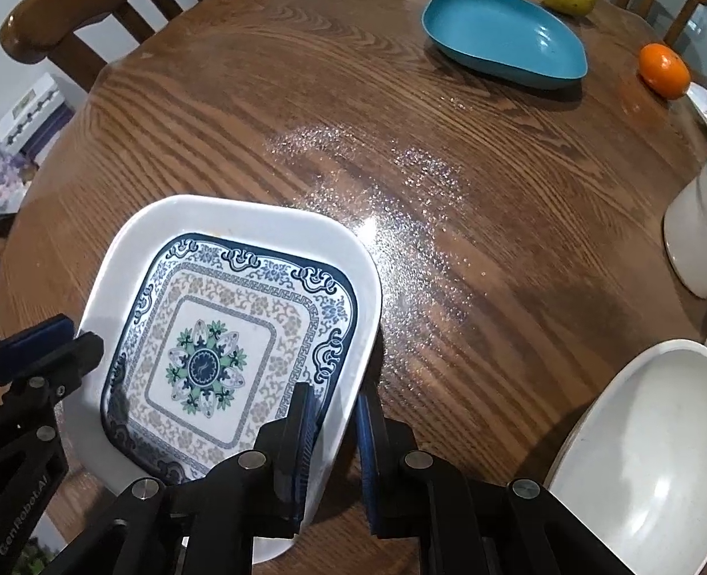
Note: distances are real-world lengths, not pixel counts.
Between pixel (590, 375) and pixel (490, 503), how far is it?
0.126 m.
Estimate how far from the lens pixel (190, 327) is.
0.151 m.
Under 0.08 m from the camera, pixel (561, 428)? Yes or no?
No.
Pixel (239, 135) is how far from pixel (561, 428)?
0.249 m.
